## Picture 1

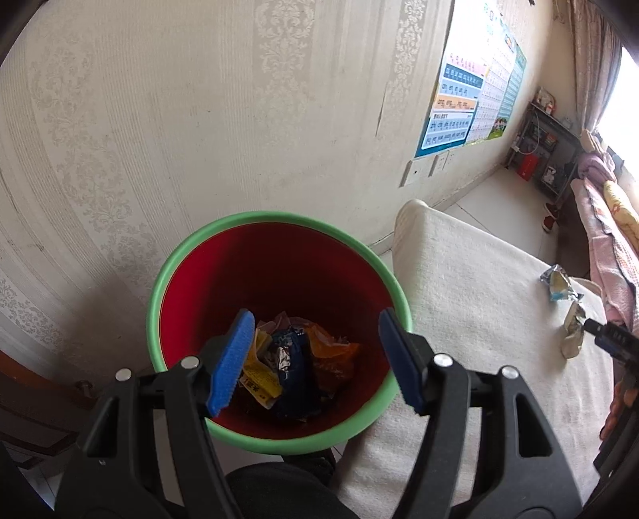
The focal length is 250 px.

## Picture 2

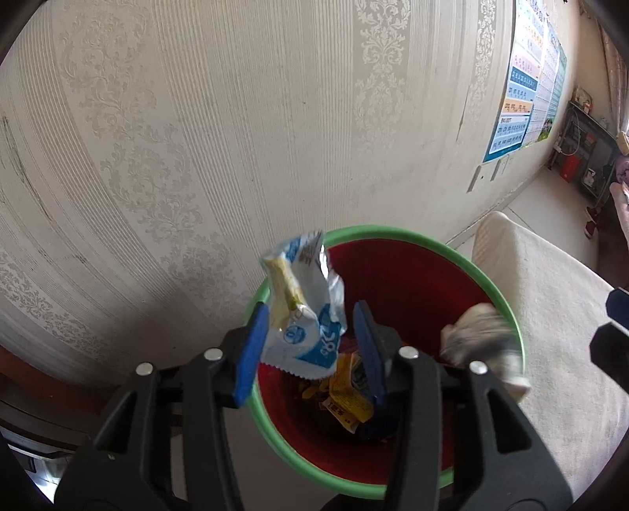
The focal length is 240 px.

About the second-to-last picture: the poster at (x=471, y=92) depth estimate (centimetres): 56.4
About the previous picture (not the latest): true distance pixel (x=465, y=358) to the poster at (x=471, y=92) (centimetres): 81.3
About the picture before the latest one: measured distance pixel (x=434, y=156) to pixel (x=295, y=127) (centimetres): 56.0
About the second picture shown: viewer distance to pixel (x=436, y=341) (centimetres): 26.7
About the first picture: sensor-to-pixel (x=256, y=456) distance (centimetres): 44.7
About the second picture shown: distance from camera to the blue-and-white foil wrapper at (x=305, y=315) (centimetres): 13.0
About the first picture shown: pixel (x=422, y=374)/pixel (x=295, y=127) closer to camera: pixel (x=422, y=374)
